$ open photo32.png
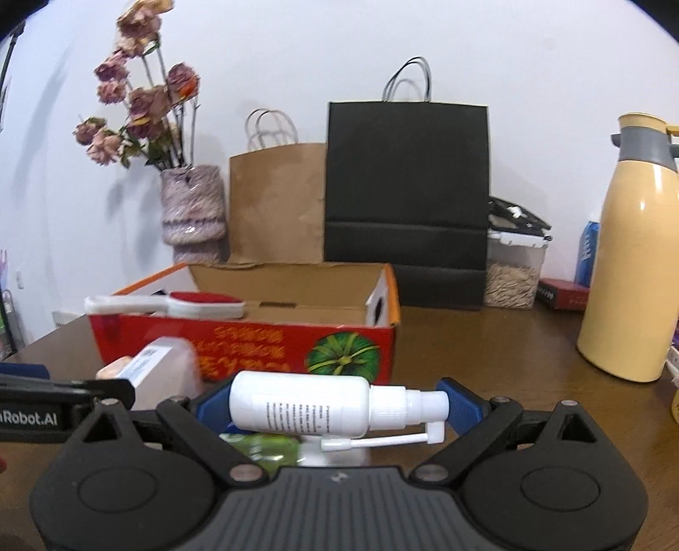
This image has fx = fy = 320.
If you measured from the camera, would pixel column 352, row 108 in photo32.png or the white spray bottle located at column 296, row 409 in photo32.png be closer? white spray bottle located at column 296, row 409 in photo32.png
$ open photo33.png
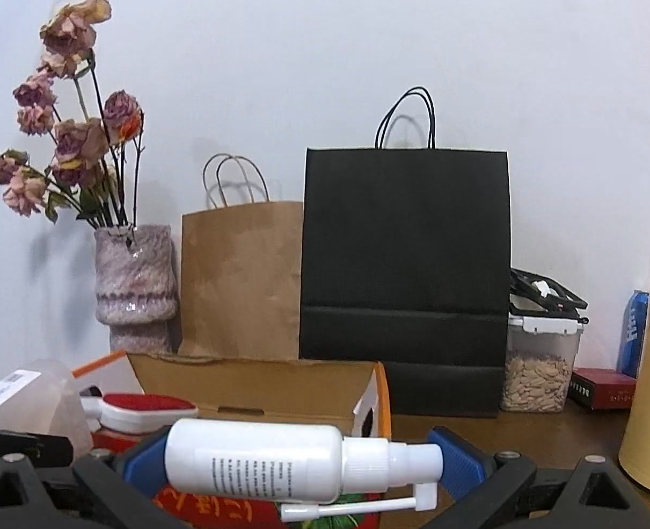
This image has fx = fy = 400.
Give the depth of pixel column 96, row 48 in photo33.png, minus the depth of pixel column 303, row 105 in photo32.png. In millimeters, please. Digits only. 157
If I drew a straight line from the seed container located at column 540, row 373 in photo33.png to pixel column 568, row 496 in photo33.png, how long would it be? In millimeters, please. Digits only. 447
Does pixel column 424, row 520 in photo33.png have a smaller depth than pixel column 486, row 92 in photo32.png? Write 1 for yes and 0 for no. 1
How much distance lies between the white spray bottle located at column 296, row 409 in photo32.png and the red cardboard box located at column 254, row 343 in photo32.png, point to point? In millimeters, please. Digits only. 146
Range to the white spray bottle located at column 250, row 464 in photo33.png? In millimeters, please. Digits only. 105
